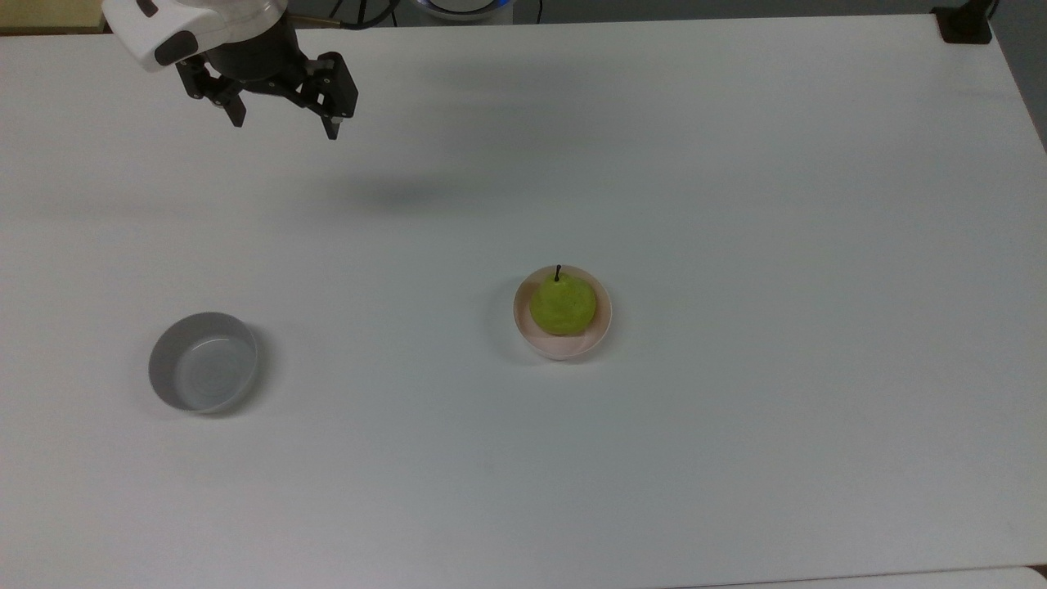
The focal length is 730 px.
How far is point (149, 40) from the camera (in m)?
0.514
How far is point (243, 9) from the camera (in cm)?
52.5
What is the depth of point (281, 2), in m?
0.554
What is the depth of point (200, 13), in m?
0.513
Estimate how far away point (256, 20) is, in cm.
54.1
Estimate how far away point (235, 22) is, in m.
0.532
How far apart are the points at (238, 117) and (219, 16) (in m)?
0.202
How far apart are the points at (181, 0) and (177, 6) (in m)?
0.006
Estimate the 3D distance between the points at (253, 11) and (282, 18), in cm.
5.4
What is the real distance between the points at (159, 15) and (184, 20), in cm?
1.9
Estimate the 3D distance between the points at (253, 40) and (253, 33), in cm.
1.7
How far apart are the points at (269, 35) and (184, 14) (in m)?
0.070
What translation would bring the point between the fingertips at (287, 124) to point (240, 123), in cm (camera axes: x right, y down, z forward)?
-4.4, 0.1, -0.7
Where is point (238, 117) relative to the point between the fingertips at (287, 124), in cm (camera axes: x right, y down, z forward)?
-4.4, -0.4, -1.2
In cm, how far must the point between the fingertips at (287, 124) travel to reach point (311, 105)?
6.9
